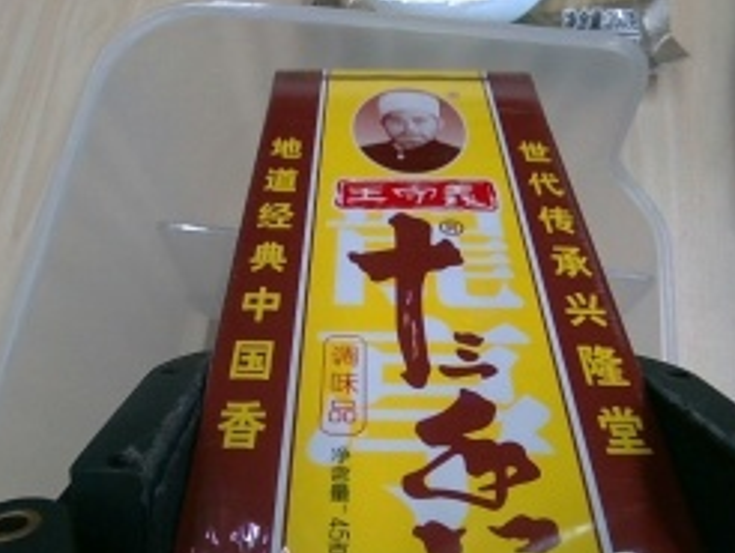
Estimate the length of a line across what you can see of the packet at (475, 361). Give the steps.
Actual span ≈ 5.7 cm
Edge pixels: (213, 357), (638, 364)
Apparent span = √((638 − 213)² + (364 − 357)²) = 425 px
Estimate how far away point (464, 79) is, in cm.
14.5
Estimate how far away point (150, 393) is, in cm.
8.3
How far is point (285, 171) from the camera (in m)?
0.115
